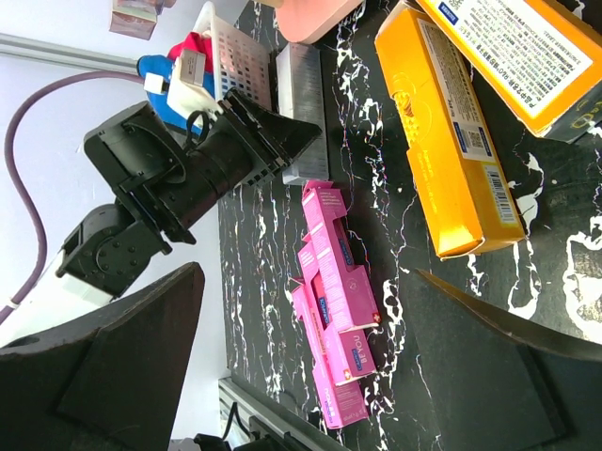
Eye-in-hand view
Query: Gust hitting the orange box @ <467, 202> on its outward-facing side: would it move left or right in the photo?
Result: Left
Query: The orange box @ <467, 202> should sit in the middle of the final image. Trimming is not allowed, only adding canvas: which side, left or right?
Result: Right
